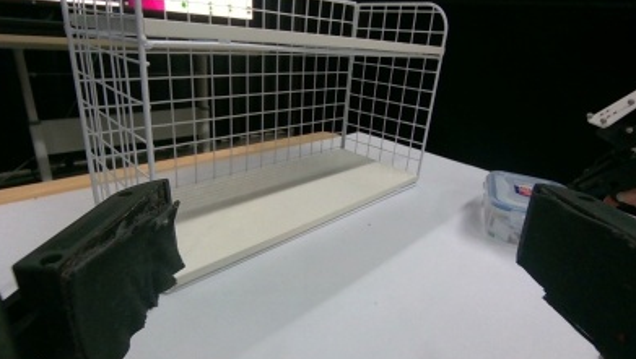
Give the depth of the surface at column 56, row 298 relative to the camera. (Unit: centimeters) Maybe 5.4 cm.
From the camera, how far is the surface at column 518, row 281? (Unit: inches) About 13.2 in from the camera.
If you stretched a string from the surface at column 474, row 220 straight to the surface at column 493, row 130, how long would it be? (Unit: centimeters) About 42.2 cm apart.
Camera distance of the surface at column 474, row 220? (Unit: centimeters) Its depth is about 45.1 cm.
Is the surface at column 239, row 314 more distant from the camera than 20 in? no
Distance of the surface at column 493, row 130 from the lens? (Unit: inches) It's about 31.1 in away.
